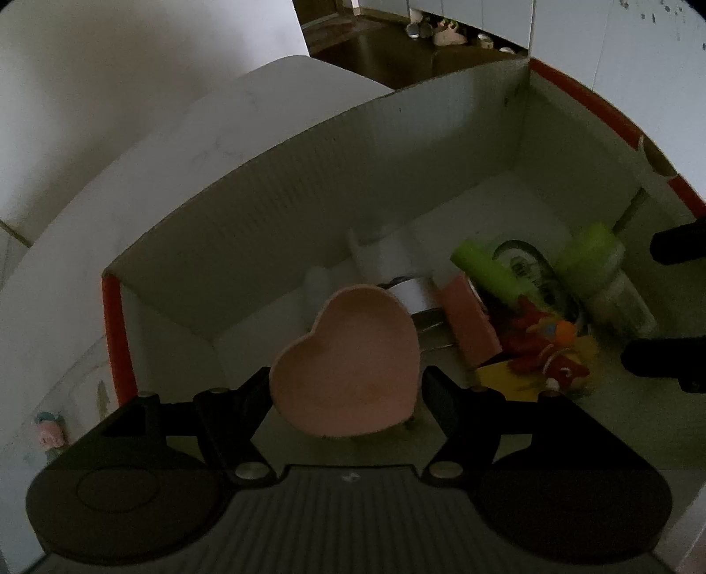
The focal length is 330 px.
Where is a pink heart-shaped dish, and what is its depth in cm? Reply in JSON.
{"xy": [349, 367], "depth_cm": 14.1}
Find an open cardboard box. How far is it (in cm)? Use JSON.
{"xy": [274, 208], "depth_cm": 15.8}
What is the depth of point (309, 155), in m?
0.143
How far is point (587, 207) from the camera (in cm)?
17.4
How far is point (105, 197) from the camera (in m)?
0.335
